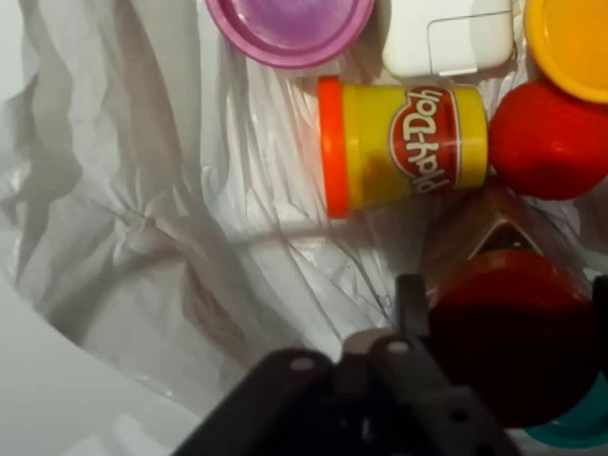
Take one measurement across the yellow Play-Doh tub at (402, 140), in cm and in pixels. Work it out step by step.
Real size: about 5.5 cm
Opposite edges: (320, 149), (487, 139)
Size in pixels = sqrt((487 - 320)^2 + (149 - 139)^2) = 167 px
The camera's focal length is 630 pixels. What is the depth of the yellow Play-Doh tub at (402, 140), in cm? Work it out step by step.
Depth = focal length * real size / size in pixels = 630 * 5.5 / 167 = 20.7 cm
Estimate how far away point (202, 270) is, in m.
0.210
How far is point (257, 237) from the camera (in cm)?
24.5
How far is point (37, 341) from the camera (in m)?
0.289
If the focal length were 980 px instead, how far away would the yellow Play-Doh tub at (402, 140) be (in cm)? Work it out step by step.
Depth = focal length * real size / size in pixels = 980 * 5.5 / 167 = 32.3 cm
